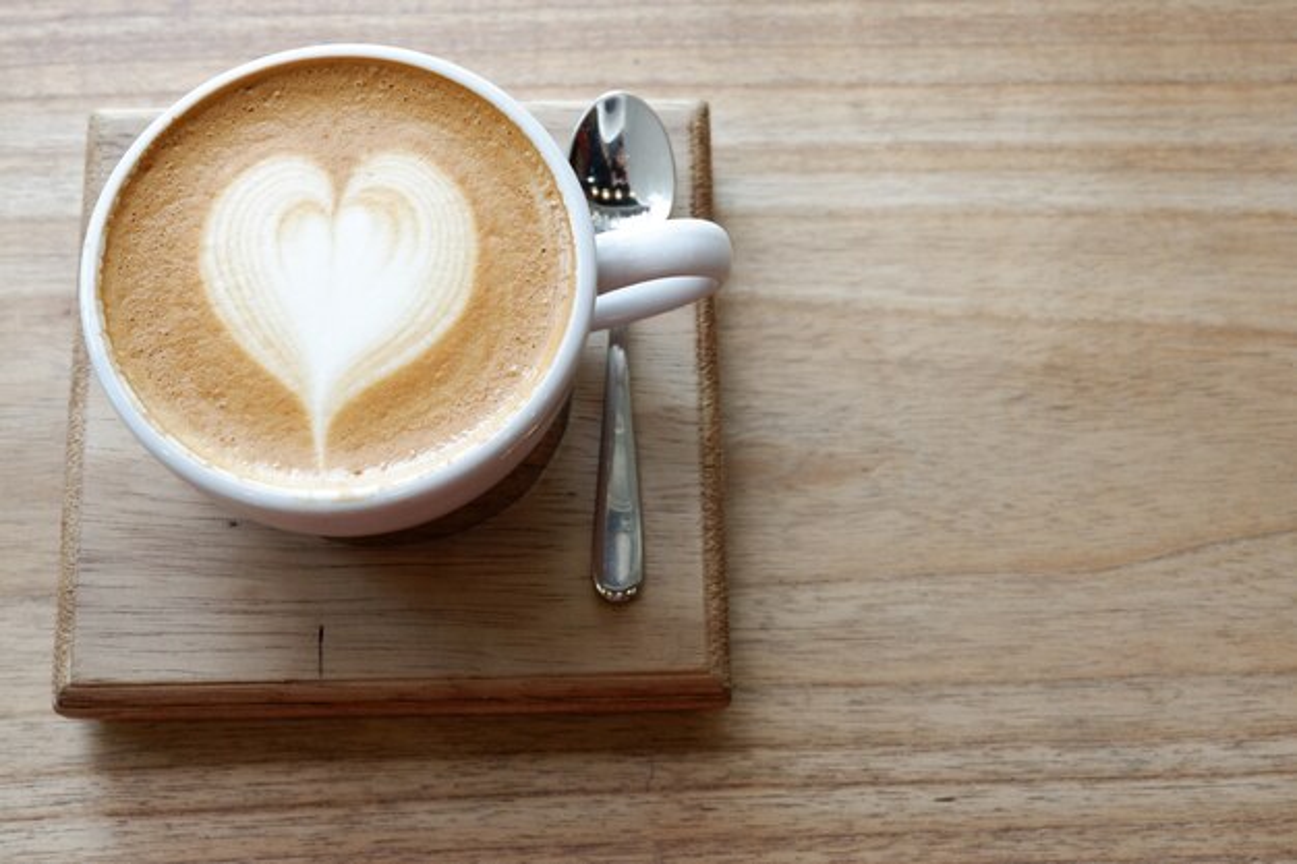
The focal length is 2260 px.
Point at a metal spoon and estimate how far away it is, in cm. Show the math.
Pixel: (622, 208)
Edge pixels: (618, 601), (622, 96)
Size in the image = sqrt((622 - 618)^2 + (601 - 96)^2) = 505 px
Real size: about 11.7 cm
Depth = focal length * real size / size in the image = 2260 * 11.7 / 505 = 52.4 cm
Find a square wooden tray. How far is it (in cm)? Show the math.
Pixel: (402, 599)
Edge pixels: (61, 612), (719, 506)
Size in the image = sqrt((719 - 61)^2 + (612 - 506)^2) = 666 px
Real size: about 14.5 cm
Depth = focal length * real size / size in the image = 2260 * 14.5 / 666 = 49.2 cm
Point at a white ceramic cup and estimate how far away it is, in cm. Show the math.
Pixel: (485, 463)
Edge pixels: (112, 400), (728, 257)
Size in the image = sqrt((728 - 112)^2 + (400 - 257)^2) = 632 px
Real size: about 12.9 cm
Depth = focal length * real size / size in the image = 2260 * 12.9 / 632 = 46.1 cm
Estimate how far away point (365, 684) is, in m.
0.485
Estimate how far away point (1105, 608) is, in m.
0.512
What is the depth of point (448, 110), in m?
0.482
